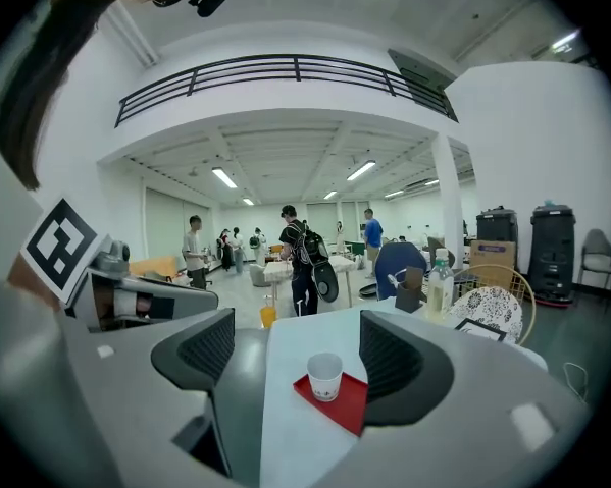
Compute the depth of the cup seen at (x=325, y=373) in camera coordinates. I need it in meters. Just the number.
0.27
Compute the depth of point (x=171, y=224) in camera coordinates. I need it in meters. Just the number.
3.28
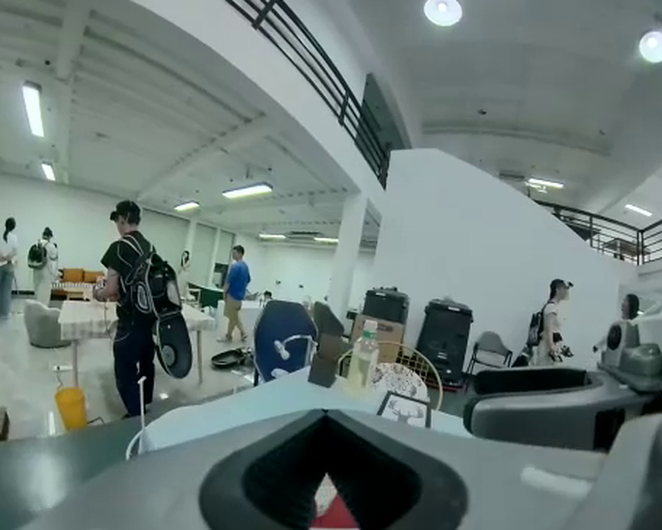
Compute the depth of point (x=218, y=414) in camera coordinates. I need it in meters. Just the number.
0.38
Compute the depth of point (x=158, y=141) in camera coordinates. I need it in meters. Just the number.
2.43
